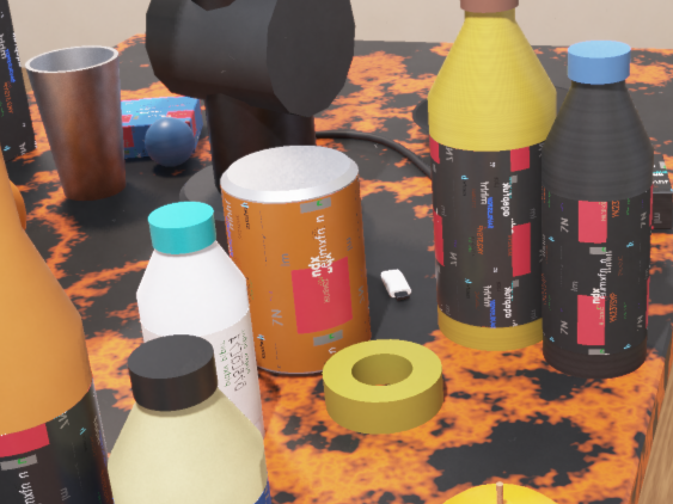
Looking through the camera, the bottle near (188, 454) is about 40 cm away.
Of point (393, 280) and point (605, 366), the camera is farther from point (393, 280).
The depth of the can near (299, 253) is 61 cm.
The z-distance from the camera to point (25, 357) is 40 cm.
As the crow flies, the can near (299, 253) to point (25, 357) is 23 cm.
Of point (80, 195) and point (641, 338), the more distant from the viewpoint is point (80, 195).
